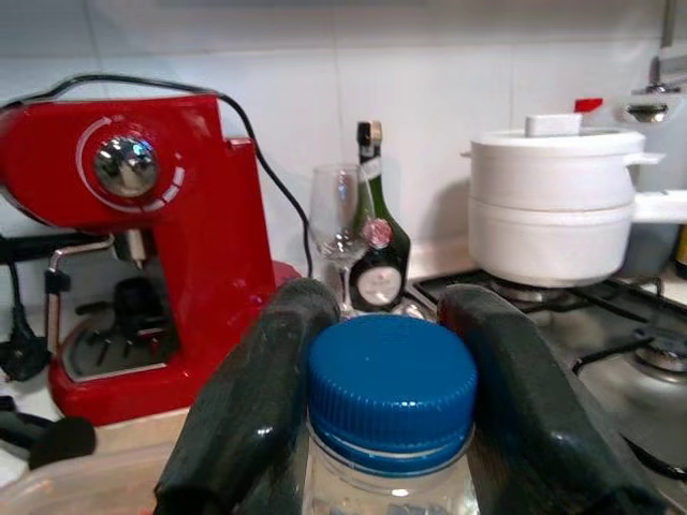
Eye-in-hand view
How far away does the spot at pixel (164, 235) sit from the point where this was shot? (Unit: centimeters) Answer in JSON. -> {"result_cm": 36.4}
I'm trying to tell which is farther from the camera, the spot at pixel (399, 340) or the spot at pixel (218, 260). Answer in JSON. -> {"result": "spot at pixel (218, 260)"}
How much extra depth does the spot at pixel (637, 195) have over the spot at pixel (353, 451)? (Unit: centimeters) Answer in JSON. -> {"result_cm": 44.7}
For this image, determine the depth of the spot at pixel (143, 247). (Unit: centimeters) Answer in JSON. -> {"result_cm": 39.5}
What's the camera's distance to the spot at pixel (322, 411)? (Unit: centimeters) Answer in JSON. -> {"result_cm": 6.8}
